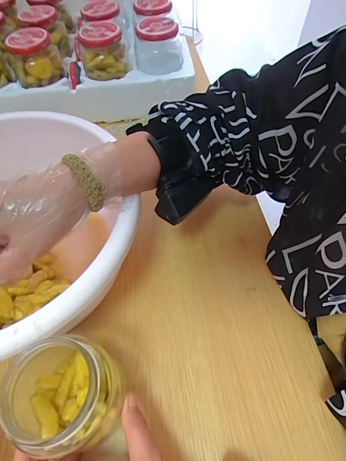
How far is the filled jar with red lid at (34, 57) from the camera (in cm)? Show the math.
Opposite edges: (21, 28), (44, 86)
Real size ≈ 10.6 cm
Apparent size = √((44 - 21)² + (86 - 28)²) = 62 px
Focal length ≈ 290 px
Depth = focal length × real size / apparent size = 290 × 10.6 / 62 = 49.6 cm
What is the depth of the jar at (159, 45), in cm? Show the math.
Opposite edges: (159, 15), (159, 75)
Real size ≈ 10.2 cm
Apparent size = 75 - 15 = 60 px
Depth = focal length × real size / apparent size = 290 × 10.2 / 60 = 49.3 cm
